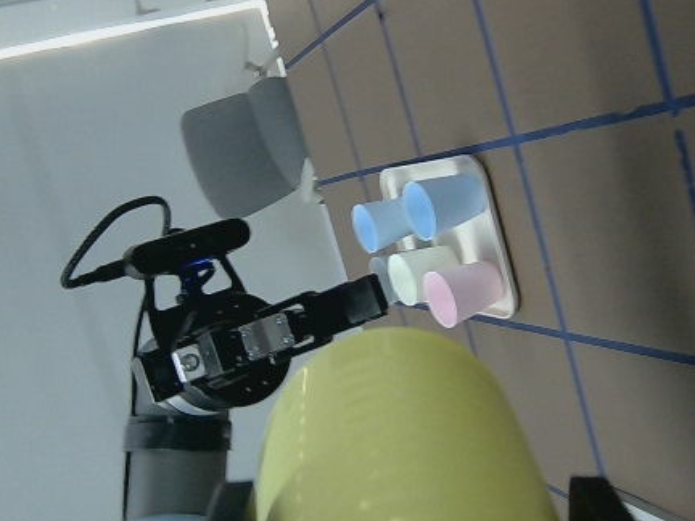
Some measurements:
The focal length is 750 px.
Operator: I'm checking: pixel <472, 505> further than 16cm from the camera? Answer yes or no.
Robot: no
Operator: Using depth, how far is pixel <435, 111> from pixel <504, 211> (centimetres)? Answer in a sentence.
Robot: distance from pixel <435, 111> to pixel <504, 211> is roughly 17.9cm
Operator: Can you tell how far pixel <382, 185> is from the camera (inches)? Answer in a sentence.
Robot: Relative to the camera, pixel <382, 185> sits at a depth of 48.3in.
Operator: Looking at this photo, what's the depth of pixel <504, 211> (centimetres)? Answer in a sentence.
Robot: The estimated depth of pixel <504, 211> from the camera is 92.0cm.
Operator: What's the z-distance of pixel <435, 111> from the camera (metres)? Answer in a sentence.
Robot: From where the picture was taken, pixel <435, 111> is about 1.002m away.
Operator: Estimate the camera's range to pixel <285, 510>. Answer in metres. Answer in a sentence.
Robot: In camera coordinates, pixel <285, 510> has a depth of 0.136m.
